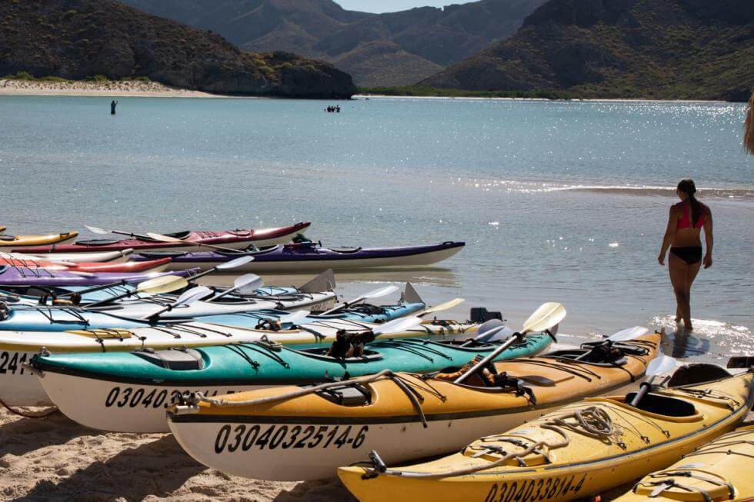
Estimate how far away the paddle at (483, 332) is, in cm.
680.1
